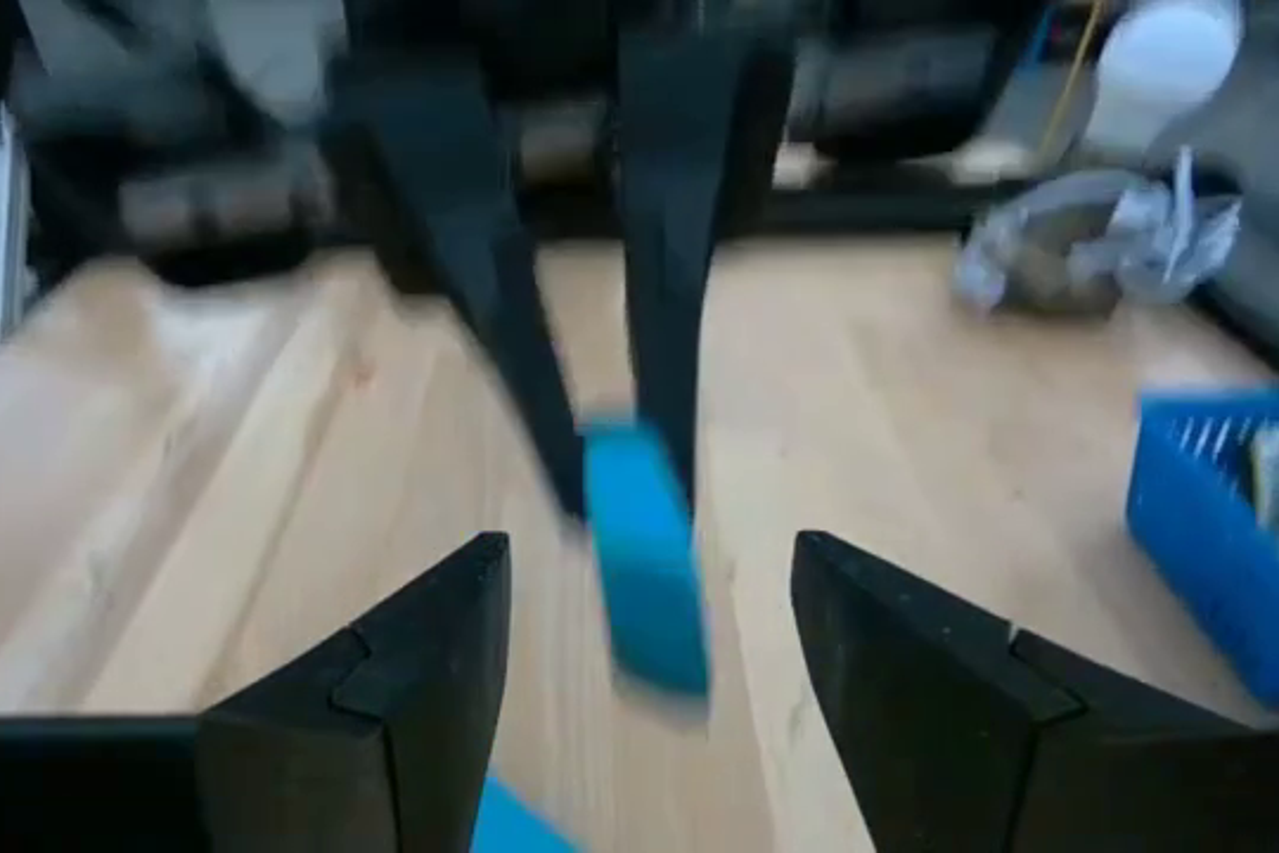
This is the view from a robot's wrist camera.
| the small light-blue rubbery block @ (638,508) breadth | 1.1 cm |
